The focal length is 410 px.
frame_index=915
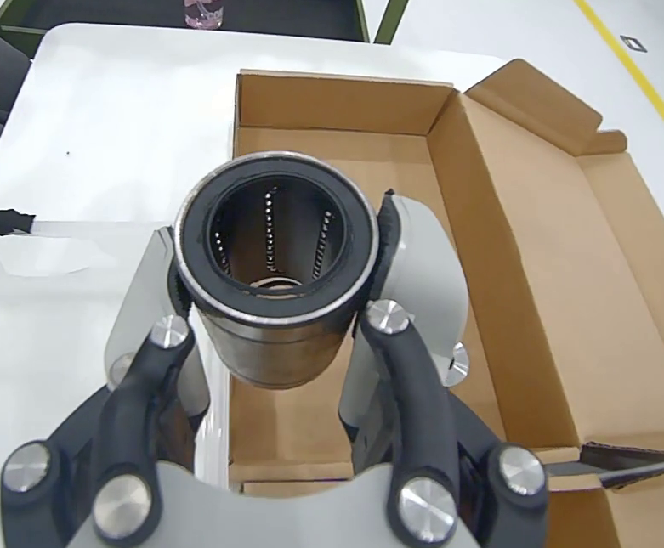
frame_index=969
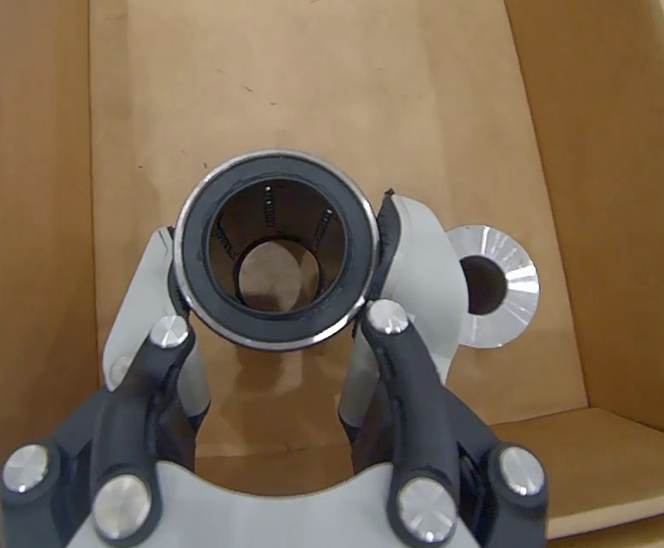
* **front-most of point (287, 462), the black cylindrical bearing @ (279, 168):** the black cylindrical bearing @ (279, 168)
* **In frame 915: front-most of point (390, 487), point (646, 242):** point (390, 487)
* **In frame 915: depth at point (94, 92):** 38.7 centimeters
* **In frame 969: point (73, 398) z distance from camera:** 14.1 centimeters
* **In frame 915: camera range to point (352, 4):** 82.6 centimeters
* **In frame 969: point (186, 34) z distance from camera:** 17.3 centimeters
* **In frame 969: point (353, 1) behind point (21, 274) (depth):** 6.8 centimeters
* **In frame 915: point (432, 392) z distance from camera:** 7.9 centimeters
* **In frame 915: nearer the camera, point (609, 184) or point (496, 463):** point (496, 463)
